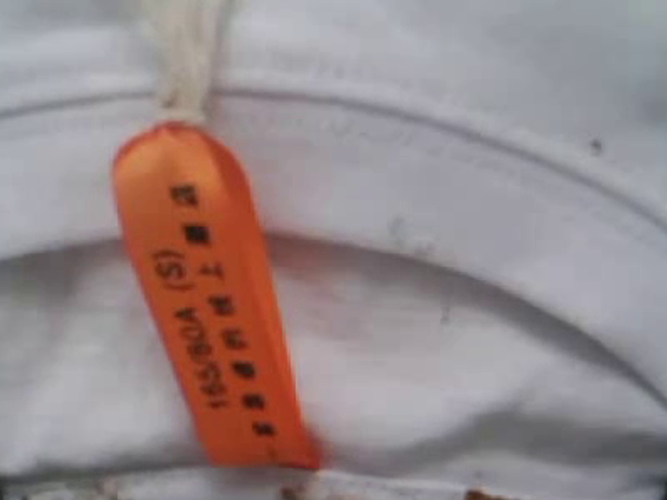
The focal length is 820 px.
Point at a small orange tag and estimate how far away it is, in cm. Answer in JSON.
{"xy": [192, 234], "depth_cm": 8.7}
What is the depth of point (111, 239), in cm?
10.2
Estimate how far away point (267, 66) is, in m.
0.098
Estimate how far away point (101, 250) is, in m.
0.104
